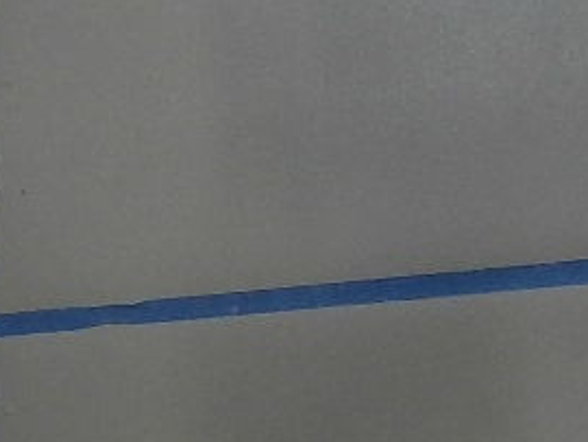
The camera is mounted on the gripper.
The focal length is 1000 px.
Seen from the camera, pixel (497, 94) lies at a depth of 41.4 centimetres.
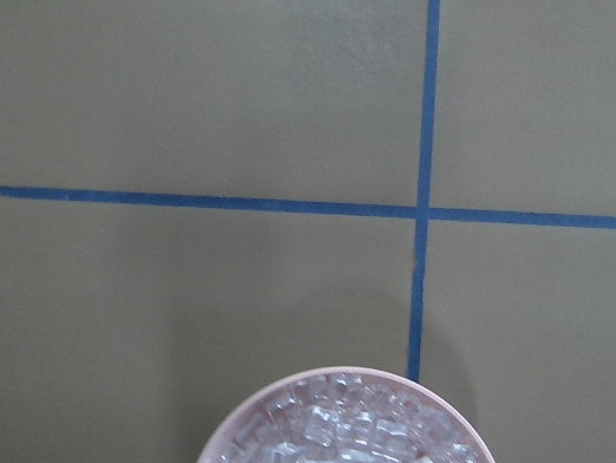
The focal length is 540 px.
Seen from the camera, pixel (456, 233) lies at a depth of 43.8 centimetres.
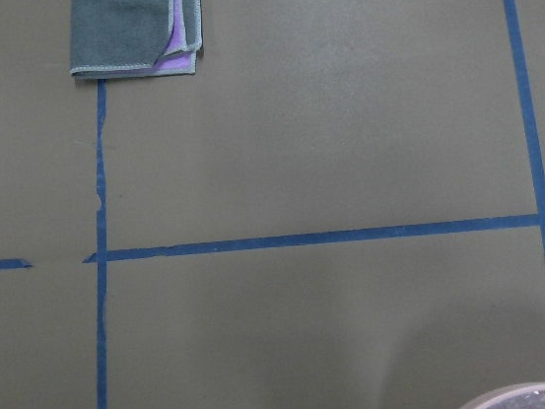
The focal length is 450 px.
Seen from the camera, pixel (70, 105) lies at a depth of 47.4 centimetres.
